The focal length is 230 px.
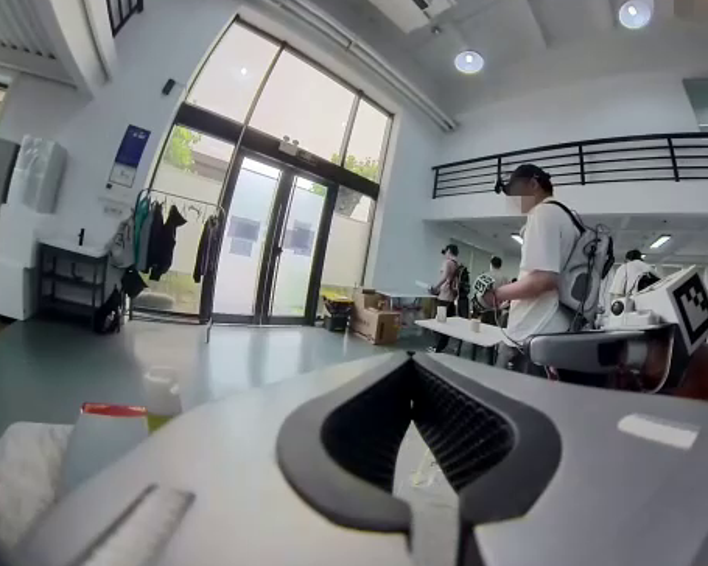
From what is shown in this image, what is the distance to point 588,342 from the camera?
13.4 cm

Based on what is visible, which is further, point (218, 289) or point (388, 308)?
point (388, 308)

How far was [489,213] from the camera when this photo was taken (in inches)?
139.31

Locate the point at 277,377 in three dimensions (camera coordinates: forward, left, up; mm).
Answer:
(2262, 735, -899)

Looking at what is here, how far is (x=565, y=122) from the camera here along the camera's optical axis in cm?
236.4

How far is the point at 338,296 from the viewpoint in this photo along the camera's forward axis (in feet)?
13.24

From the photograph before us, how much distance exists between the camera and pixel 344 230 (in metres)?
4.08

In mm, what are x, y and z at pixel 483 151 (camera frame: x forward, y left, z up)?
(3742, -2542, 2622)

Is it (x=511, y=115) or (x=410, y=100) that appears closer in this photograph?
(x=511, y=115)

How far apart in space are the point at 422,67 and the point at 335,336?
5.91m

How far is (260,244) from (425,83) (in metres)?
4.90

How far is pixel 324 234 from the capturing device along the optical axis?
151.65 inches

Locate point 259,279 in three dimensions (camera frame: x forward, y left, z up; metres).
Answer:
(3.413, 1.362, 0.030)

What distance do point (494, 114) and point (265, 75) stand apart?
4.42m

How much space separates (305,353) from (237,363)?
806 millimetres

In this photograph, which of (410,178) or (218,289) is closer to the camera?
(218,289)

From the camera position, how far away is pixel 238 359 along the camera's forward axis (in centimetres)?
240.4

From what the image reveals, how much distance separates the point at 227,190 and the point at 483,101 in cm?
524.9

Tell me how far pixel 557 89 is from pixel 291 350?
6.19 metres

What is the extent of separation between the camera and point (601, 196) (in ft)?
6.65

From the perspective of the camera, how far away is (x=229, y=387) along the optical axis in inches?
74.26
